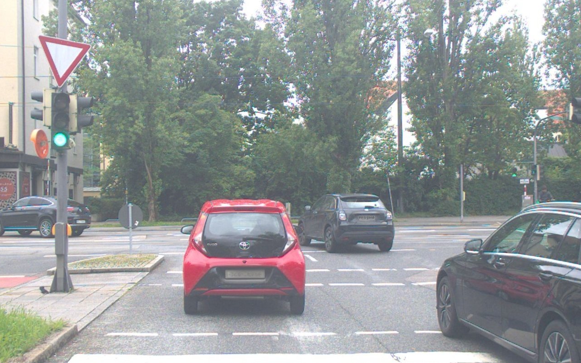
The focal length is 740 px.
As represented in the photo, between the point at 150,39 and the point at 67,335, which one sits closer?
the point at 67,335

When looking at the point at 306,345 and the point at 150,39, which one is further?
the point at 150,39

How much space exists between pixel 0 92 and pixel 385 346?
153ft

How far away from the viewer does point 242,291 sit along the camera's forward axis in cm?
900

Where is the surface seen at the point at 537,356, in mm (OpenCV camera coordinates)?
(2000, 1353, 6045)

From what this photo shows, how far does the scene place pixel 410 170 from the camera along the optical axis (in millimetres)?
51819

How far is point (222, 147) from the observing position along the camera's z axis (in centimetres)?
5035

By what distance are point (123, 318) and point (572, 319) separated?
5580mm

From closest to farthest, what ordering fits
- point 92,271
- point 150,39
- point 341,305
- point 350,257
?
1. point 341,305
2. point 92,271
3. point 350,257
4. point 150,39

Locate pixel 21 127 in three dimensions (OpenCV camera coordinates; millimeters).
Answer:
(-18295, -3504, 49145)

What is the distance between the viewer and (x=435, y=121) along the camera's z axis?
49724 millimetres

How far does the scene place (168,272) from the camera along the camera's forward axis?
1489cm

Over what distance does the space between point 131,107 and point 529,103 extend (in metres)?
30.7

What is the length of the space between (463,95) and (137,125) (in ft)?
72.4

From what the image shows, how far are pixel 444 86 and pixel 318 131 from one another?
10.4m

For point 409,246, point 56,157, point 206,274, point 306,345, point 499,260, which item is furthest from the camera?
point 56,157

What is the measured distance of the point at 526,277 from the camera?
6305 millimetres

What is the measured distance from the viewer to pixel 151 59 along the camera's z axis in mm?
40732

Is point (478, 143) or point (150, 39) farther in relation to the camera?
point (478, 143)

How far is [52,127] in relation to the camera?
6048 cm

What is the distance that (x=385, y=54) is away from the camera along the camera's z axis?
42273 mm

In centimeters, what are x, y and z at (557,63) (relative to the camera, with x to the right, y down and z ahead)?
(1792, -755, 5052)

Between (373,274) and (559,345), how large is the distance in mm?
9006
